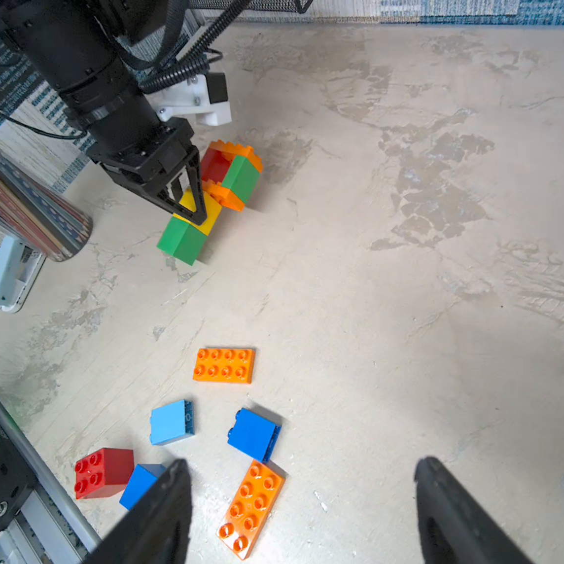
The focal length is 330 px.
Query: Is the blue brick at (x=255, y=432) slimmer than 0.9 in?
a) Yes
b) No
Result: b) No
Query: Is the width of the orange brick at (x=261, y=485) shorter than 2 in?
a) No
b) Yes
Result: b) Yes
